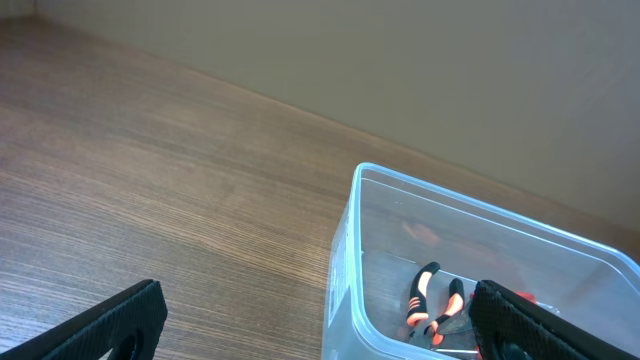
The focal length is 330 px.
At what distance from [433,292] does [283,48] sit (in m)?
0.451

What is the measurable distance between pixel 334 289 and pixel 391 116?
1.375 ft

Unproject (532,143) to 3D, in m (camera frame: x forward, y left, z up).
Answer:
(0.612, -0.402, 0.071)

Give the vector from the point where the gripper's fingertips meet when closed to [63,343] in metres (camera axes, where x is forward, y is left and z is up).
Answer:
(-0.036, 0.047, 0.004)

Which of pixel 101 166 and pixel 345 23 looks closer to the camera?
pixel 101 166

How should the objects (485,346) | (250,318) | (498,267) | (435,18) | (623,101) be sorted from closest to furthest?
1. (485,346)
2. (250,318)
3. (498,267)
4. (435,18)
5. (623,101)

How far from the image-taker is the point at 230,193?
14.37 inches

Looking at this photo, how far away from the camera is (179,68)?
581 millimetres

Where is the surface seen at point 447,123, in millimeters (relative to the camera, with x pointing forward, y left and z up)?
(608, -237, 108)

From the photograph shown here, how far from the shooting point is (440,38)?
0.529 meters

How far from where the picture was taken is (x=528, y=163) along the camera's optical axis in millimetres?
635

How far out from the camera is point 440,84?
570 mm

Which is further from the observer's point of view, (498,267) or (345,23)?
(345,23)

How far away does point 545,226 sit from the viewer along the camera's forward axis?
0.338 metres

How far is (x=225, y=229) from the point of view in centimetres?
32.1

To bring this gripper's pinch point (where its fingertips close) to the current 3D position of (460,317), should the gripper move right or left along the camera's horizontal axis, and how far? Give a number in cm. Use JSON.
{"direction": "right", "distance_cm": 13.0}

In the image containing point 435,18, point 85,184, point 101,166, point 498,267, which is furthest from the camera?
point 435,18

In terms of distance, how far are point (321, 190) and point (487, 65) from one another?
1.208 feet

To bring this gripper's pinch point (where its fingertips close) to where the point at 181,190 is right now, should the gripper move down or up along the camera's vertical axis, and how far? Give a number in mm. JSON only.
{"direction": "up", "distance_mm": 23}

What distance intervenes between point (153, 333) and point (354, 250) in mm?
144

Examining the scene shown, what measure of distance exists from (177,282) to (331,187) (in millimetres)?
233

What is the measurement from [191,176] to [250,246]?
0.115m

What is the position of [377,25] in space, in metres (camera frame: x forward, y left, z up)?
(0.528, -0.092, 0.254)

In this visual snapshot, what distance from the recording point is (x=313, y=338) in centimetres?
26.1

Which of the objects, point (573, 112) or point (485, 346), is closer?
point (485, 346)

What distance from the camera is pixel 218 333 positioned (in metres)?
0.239

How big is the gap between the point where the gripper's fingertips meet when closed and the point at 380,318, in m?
0.229
